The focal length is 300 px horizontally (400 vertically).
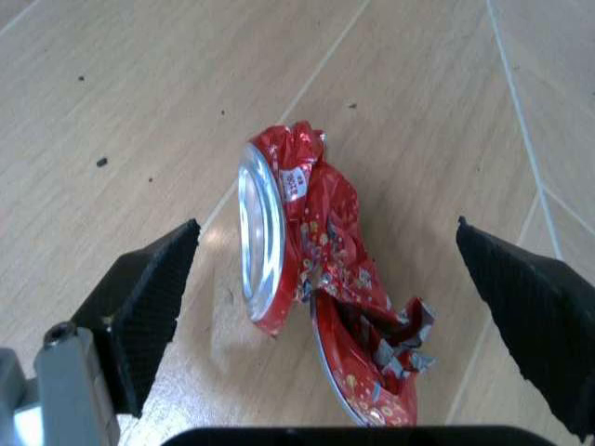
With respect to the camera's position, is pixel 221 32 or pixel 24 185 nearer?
pixel 24 185

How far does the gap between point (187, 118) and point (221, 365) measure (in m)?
0.10

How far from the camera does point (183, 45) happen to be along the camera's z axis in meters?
0.18

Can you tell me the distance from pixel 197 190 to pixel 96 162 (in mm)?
54

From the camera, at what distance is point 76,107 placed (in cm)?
16.2

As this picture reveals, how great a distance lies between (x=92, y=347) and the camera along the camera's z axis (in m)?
0.06

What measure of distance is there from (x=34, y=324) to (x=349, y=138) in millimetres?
173

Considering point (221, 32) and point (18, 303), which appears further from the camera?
point (221, 32)

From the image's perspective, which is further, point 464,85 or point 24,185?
point 464,85

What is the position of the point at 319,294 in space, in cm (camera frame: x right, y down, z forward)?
(1.0, 2.1, 11.9)

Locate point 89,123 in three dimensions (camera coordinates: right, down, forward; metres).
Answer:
(-0.110, -0.041, 0.161)

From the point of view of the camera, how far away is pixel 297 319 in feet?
0.49

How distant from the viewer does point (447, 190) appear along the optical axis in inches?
6.93

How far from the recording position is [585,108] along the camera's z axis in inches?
7.95

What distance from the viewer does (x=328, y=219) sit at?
12.3 centimetres

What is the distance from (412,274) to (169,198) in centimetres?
13.3

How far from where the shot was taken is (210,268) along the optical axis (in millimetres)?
151
